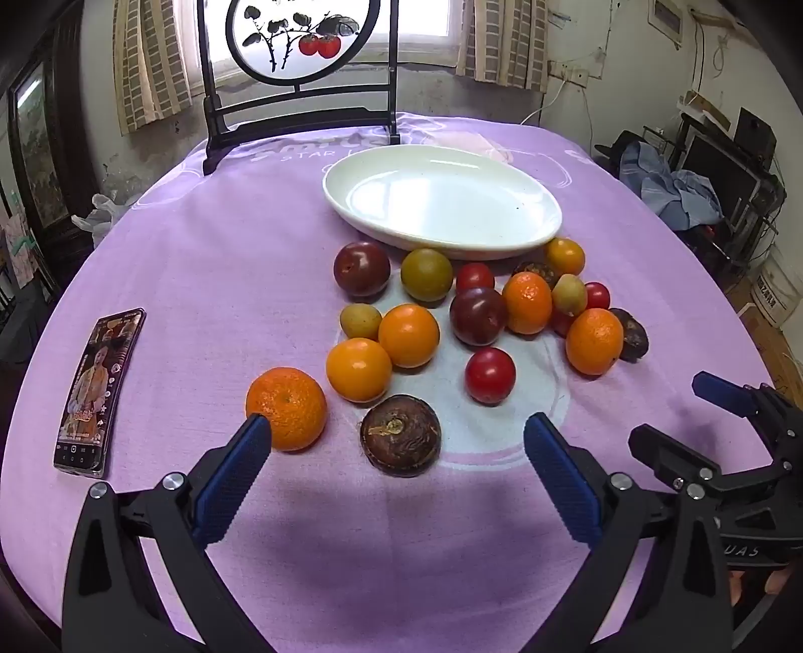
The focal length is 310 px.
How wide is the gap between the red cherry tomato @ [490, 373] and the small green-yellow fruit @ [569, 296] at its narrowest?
5.4 centimeters
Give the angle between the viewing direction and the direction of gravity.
39 deg
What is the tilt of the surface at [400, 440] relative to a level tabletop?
12 deg
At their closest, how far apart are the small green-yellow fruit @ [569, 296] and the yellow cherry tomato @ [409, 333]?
8.4 centimeters
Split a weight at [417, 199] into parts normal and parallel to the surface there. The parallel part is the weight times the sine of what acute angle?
2 deg
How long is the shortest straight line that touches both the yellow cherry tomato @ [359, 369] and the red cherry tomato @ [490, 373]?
4.3 centimeters
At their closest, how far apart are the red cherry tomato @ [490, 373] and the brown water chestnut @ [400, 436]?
2.9 centimeters
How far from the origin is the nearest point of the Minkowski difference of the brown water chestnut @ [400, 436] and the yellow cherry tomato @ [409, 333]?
2.0 centimeters
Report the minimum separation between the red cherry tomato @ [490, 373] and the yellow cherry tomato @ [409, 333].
2.0 centimeters
